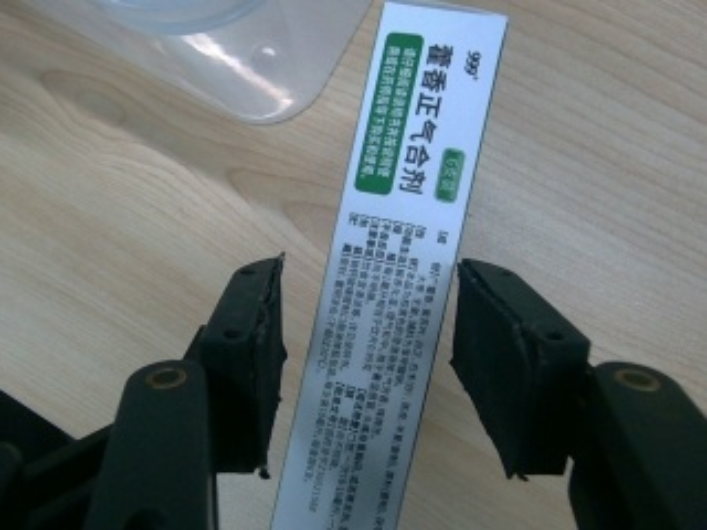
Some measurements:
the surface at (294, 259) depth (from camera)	7.8 inches
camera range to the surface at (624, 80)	7.7 inches
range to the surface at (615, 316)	7.6 inches
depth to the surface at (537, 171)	7.7 inches
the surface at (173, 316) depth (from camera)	7.9 inches
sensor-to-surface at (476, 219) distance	7.8 inches
